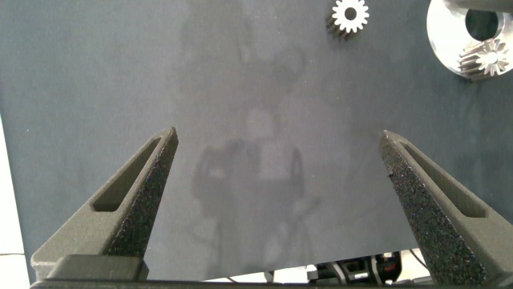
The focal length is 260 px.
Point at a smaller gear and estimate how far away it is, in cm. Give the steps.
Position in the image: (346, 20)
Opposite edges: (326, 19), (366, 19)
Size in the image = 366 - 326 = 40 px
Real size ≈ 4.4 cm
Depth = focal length × real size / size in the image = 260 × 4.4 / 40 = 28.6 cm
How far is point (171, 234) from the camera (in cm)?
31.3
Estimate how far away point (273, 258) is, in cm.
32.3
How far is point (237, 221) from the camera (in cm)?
31.8
